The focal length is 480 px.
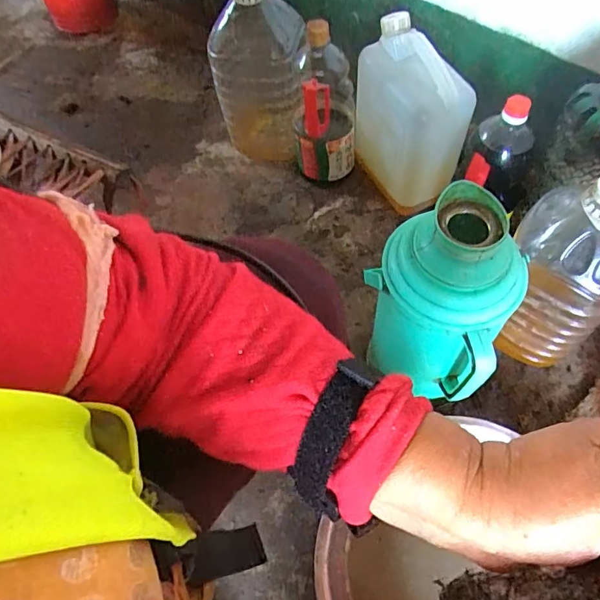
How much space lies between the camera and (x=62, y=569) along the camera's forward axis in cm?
15.3

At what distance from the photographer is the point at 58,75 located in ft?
3.615

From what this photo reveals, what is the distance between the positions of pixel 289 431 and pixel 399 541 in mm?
467

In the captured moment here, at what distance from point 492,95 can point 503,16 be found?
21.4cm

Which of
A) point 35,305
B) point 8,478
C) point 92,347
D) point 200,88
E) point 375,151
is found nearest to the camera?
point 8,478

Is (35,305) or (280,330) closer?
(35,305)

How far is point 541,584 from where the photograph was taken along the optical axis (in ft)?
0.658

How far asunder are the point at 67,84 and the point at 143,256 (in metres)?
1.085

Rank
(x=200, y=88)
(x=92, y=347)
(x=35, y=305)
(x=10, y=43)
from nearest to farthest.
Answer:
(x=35, y=305) < (x=92, y=347) < (x=200, y=88) < (x=10, y=43)

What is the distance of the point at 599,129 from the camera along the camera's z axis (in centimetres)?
56.7

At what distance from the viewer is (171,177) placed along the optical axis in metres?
1.020

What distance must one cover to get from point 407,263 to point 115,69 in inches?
39.00

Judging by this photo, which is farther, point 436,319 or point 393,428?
point 436,319

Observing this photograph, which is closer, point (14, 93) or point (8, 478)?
point (8, 478)

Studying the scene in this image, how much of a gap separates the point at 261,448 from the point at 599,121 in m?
0.588

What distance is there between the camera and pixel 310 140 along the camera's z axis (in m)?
0.857

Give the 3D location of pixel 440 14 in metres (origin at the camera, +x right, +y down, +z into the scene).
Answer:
(0.259, -0.522, 0.856)

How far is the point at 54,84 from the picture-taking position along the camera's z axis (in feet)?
3.624

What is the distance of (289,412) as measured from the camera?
0.230 m

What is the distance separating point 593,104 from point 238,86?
1.868 ft

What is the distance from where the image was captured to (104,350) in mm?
215

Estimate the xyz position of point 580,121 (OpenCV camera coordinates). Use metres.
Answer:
(0.366, -0.233, 0.593)

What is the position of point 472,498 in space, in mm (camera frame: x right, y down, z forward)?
(75, 86, 201)
